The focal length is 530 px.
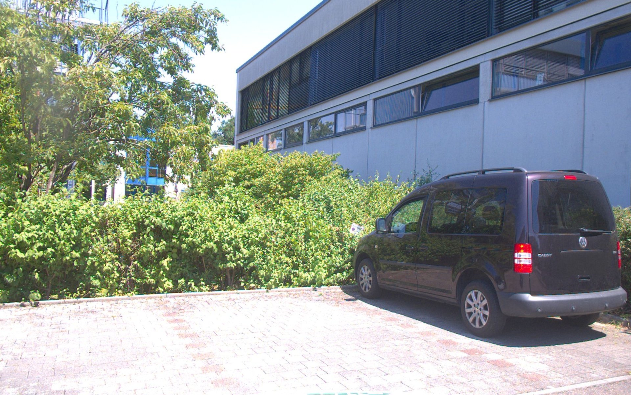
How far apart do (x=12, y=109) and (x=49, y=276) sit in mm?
2748

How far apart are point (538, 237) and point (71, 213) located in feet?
20.2

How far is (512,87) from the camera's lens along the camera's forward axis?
43.4 ft

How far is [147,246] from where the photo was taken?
8055 millimetres

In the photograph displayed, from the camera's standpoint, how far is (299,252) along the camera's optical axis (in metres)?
9.33

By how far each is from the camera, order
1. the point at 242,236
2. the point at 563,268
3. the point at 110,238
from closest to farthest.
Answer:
the point at 563,268 → the point at 110,238 → the point at 242,236

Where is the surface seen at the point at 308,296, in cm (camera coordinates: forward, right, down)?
(843, -19, 155)

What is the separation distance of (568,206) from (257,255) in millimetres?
4659

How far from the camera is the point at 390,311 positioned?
7343mm

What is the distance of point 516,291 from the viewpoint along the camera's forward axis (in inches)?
224

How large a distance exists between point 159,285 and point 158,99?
13.9 feet

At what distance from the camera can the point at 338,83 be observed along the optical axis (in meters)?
21.0

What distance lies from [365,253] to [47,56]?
5.55m

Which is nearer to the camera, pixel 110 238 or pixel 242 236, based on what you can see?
pixel 110 238

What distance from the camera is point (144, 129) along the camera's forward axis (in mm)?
11028

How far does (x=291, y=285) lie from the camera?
926 centimetres

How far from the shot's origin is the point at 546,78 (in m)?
12.2

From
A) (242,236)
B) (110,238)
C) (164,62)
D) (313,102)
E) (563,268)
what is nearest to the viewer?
(563,268)

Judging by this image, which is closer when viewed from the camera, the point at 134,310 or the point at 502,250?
the point at 502,250

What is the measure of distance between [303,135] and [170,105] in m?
12.8

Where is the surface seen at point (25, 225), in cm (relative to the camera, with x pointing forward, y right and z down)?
(727, -405, 41)

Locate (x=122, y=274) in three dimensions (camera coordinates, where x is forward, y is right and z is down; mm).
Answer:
(8220, -3067, 1177)

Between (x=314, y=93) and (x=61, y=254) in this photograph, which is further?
(x=314, y=93)
